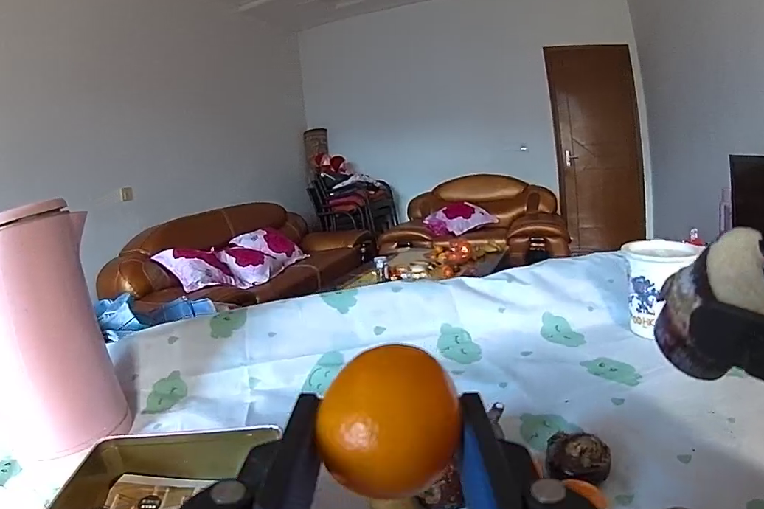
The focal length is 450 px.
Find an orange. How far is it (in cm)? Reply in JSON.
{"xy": [386, 421], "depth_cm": 9.6}
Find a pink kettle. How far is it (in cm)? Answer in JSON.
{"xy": [42, 358], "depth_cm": 29.3}
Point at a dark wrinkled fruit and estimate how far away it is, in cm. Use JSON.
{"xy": [571, 455], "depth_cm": 24.7}
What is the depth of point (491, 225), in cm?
355.6
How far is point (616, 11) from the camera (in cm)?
342.6
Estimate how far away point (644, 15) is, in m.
3.01
